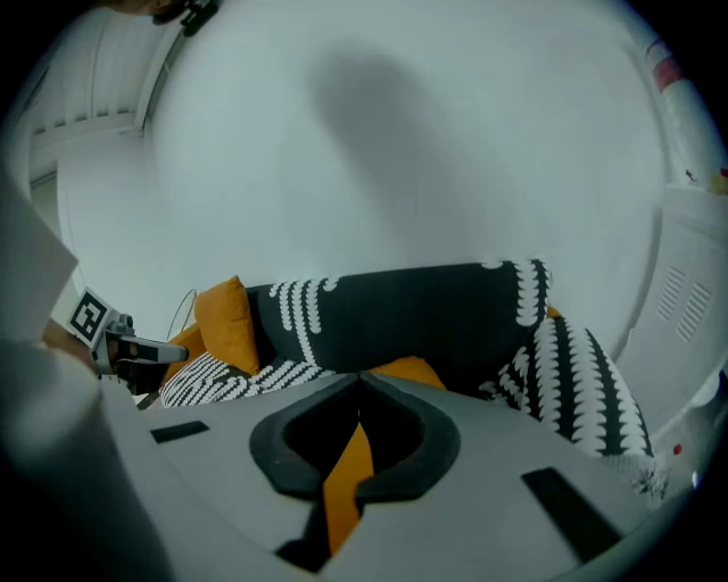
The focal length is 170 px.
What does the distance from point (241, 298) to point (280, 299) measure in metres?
0.172

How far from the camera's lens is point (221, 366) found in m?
0.619

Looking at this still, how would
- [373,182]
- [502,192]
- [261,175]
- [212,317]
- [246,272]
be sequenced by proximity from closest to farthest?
1. [502,192]
2. [373,182]
3. [261,175]
4. [212,317]
5. [246,272]

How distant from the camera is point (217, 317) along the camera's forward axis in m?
0.542

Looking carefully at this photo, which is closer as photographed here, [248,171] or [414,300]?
[414,300]

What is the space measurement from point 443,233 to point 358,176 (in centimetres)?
22.9

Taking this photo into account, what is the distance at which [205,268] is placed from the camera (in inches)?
34.91

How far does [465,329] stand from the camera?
318mm

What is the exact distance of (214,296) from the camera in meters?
0.549

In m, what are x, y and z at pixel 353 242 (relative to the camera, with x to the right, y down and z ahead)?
(-0.025, -0.116, 0.437)

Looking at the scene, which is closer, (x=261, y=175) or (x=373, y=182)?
(x=373, y=182)

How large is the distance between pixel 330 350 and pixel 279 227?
42.5cm

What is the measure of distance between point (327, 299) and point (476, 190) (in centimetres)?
43.4

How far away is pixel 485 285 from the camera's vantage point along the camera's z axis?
0.294 metres

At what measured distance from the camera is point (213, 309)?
548 mm

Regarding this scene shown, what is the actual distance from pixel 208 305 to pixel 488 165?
97.8cm

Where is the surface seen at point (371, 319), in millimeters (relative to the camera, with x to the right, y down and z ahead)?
(21, 79, 412)

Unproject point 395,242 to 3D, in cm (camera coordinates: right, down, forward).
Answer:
(7.6, -10.6, 39.5)

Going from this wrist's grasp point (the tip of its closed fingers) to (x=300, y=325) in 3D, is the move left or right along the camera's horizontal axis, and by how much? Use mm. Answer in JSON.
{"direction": "left", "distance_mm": 192}

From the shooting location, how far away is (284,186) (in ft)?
1.437

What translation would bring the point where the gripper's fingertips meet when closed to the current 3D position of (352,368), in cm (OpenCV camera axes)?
(-2.5, 19.0, 37.7)

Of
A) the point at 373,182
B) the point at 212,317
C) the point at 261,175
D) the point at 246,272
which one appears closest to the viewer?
the point at 373,182

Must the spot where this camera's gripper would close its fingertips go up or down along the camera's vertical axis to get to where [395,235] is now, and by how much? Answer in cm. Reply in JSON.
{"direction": "up", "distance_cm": 17.3}

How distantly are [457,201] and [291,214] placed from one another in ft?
1.452

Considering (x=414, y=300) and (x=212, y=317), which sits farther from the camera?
(x=212, y=317)

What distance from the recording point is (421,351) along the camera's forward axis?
371 millimetres

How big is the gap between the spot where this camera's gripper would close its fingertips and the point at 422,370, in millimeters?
292
